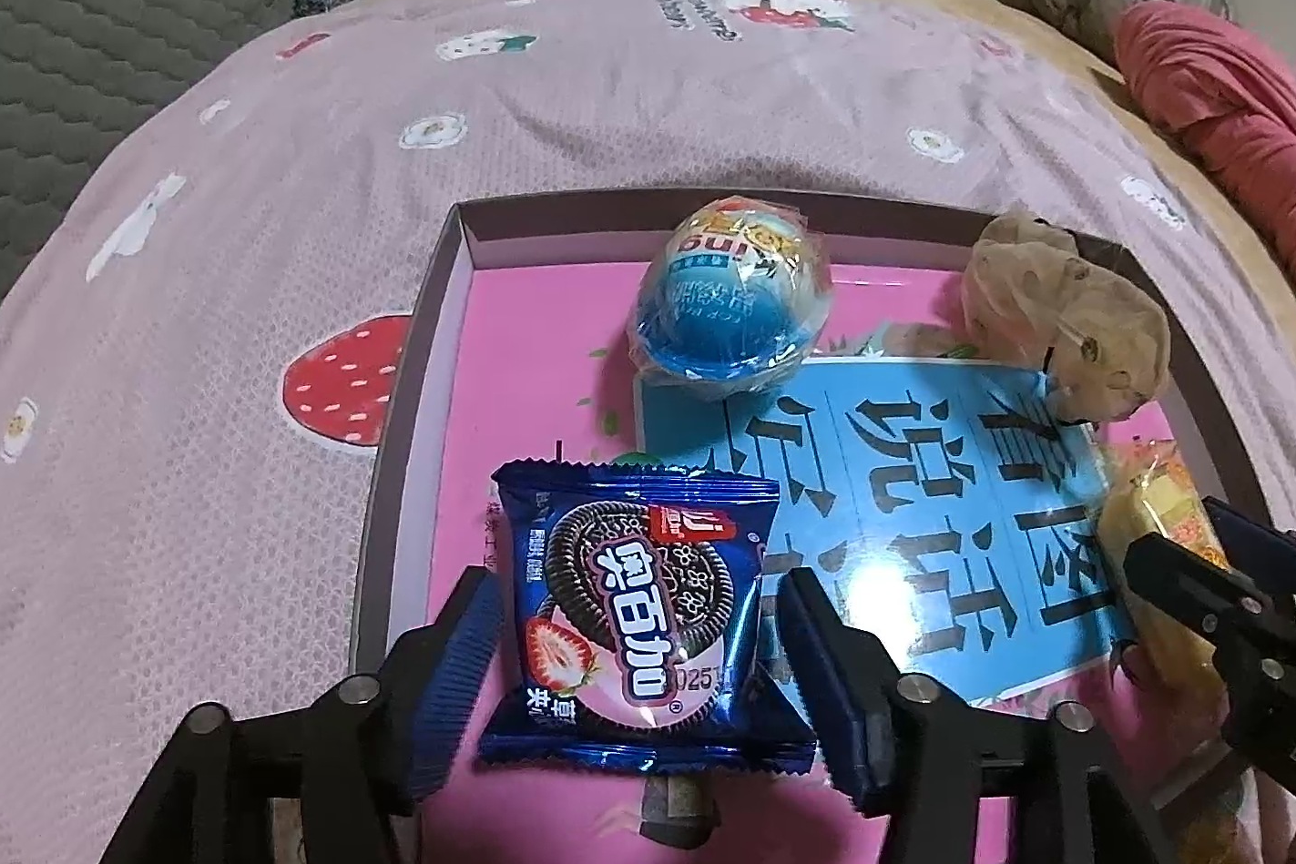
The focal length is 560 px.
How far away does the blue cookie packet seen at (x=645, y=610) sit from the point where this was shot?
roughly 4.3 in
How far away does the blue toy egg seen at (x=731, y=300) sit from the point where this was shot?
roughly 5.3 in
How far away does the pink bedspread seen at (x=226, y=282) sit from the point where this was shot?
roughly 7.6 in
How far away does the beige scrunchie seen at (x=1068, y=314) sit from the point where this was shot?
roughly 5.3 in
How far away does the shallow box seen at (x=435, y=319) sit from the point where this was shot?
roughly 6.3 in
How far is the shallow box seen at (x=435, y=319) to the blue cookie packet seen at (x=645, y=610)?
roughly 4.2 in
